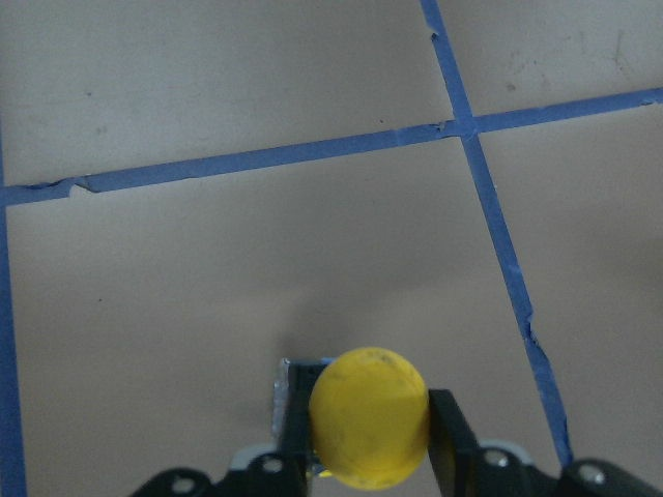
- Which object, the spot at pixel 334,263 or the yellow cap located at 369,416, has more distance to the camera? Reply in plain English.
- The spot at pixel 334,263 is more distant.
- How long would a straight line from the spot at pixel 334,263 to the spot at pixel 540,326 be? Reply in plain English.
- Roughly 0.11 m.
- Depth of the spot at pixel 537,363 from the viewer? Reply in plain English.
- Somewhere near 0.23 m.
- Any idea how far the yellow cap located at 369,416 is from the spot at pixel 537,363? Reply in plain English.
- 0.13 m or so.
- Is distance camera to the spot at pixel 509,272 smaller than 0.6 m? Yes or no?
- yes
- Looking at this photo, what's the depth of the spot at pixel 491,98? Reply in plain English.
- Maybe 0.27 m.
